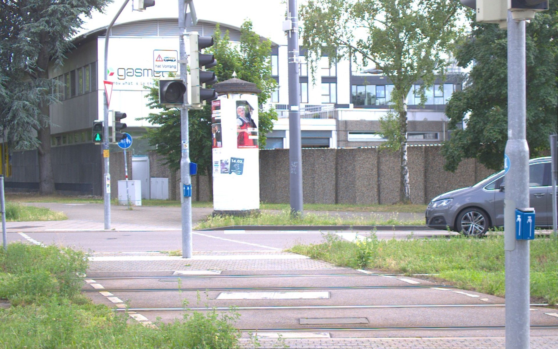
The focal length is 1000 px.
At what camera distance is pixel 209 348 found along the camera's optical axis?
23.8 feet

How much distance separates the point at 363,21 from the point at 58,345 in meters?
30.3

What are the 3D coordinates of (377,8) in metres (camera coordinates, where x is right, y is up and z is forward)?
(3.58, 5.71, 35.32)

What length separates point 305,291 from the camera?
12107 millimetres

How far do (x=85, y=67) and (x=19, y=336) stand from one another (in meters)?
49.5

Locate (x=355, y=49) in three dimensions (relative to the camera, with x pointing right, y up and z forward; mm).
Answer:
(2673, 4108, 33778)

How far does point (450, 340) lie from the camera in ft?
27.4

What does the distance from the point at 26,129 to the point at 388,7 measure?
904 inches

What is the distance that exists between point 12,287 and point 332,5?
24.7 metres

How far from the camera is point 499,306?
415 inches

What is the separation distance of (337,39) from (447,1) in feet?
15.0

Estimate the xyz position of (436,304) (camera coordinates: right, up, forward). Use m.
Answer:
(1.70, -1.42, 10.67)

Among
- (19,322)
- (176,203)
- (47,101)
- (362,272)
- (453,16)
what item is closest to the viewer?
(19,322)

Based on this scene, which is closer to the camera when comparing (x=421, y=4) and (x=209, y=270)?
(x=209, y=270)

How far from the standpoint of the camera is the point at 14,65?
51274 millimetres

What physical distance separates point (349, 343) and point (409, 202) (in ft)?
93.2

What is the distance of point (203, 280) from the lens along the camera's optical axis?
13356mm

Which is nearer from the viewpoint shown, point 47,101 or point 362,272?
point 362,272

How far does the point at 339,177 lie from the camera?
4110cm

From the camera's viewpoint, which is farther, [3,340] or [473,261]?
[473,261]

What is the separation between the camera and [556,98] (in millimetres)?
30572

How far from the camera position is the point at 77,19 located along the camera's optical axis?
49.7m

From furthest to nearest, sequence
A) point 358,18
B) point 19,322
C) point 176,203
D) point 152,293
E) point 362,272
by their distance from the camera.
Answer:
point 176,203 → point 358,18 → point 362,272 → point 152,293 → point 19,322
